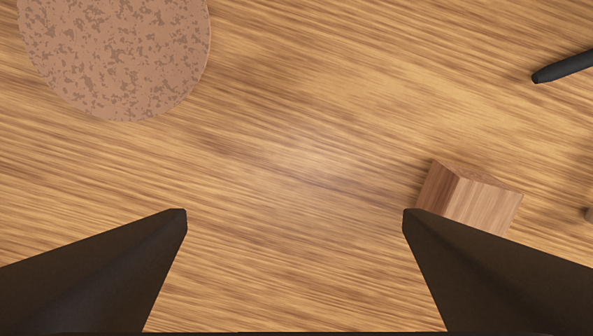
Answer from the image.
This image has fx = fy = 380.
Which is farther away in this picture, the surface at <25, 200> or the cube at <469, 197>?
The surface at <25, 200>.

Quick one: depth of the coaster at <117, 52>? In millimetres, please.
Around 179 millimetres.

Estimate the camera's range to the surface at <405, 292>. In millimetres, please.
Around 223 millimetres.

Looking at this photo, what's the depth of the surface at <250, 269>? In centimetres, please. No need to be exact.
Around 22 centimetres.

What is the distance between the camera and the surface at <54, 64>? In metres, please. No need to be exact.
Around 0.18 metres.

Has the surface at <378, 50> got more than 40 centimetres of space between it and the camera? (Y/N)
N.

